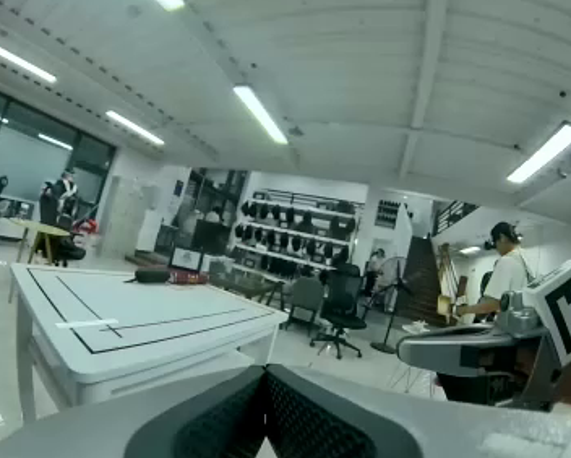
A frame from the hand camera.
Less than 0.7 ft from the camera: is that where the white table @ column 174, row 340 is?

No

What's the depth of point column 416, row 211 in this frame (feet)? Roughly is fine. Leave out the unit.

23

Along the viewing direction, how far away is point column 489, row 205 (feet)? Roughly is fine. Leave out the unit.

12

Assess if point column 52, row 205 is at a larger distance from the camera than point column 336, row 260.

No

Judging from the image, how far is point column 385, row 133 from the white table @ column 174, row 340 (feet)? Roughly is fine. Leave out the unit.

11

Where along the depth axis is point column 349, row 153, counting from the camera (feet)? Roughly is fine. Leave out the unit.

13

From the camera's point of view, which is nearer: point column 385, row 133 or point column 349, row 80?

point column 349, row 80

